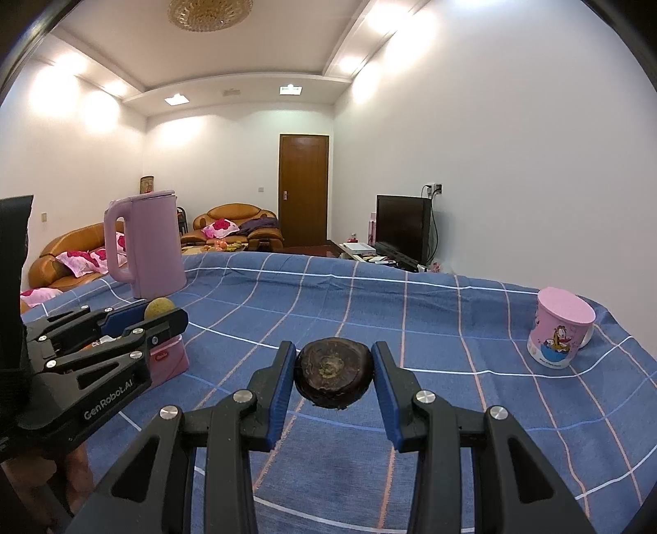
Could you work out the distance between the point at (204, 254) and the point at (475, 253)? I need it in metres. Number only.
1.334

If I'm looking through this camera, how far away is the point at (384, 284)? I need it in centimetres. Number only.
40.6

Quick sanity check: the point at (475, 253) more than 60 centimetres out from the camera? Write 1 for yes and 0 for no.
1

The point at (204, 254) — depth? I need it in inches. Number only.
21.5

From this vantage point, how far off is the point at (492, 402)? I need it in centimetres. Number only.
19.6

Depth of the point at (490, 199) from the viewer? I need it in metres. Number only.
1.087

